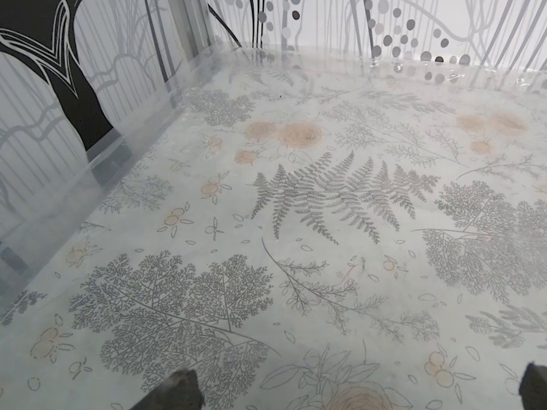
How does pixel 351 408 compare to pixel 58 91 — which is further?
pixel 58 91

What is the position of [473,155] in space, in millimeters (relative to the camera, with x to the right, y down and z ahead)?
(183, -43, 274)

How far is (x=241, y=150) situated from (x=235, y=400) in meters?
0.195

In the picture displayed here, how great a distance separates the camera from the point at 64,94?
34.1 cm

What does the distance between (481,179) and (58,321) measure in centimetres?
30.6

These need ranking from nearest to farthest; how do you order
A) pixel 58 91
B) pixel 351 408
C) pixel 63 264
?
pixel 351 408 < pixel 63 264 < pixel 58 91

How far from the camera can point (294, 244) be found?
239 mm

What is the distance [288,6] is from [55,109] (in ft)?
0.852

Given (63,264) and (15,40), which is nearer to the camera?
(63,264)

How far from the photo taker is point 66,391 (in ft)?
0.664

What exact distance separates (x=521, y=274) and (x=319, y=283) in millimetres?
135

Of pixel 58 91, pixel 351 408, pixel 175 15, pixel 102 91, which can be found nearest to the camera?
pixel 351 408

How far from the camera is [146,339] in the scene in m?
0.213

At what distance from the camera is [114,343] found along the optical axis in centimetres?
21.5

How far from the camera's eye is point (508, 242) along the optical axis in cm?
21.0

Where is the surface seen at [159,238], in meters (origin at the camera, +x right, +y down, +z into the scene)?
(-0.075, 0.021, 0.263)

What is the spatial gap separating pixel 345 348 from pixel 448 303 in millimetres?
69

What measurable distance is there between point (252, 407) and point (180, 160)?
0.204 m

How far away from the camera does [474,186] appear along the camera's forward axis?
9.82 inches

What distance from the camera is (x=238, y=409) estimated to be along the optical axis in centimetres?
17.8

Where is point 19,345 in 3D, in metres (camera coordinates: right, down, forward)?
(-0.133, 0.071, 0.225)

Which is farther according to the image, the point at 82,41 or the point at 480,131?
the point at 82,41

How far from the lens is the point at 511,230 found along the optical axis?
21.6 centimetres
